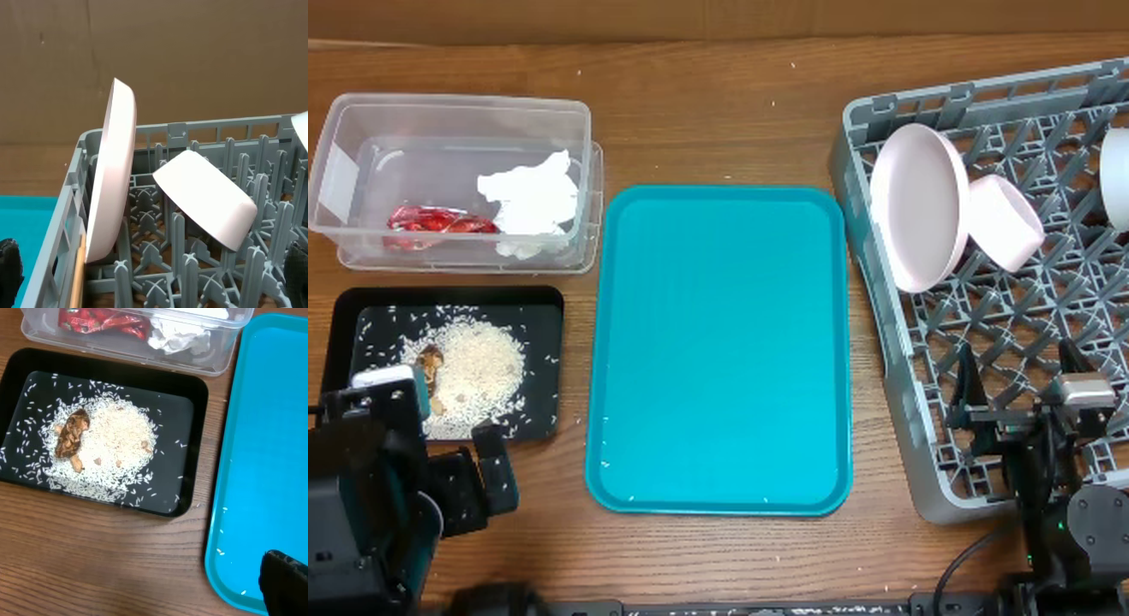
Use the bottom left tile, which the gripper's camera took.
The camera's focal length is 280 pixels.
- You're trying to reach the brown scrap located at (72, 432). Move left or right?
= left
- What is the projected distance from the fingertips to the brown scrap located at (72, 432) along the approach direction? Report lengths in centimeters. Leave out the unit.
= 27.2
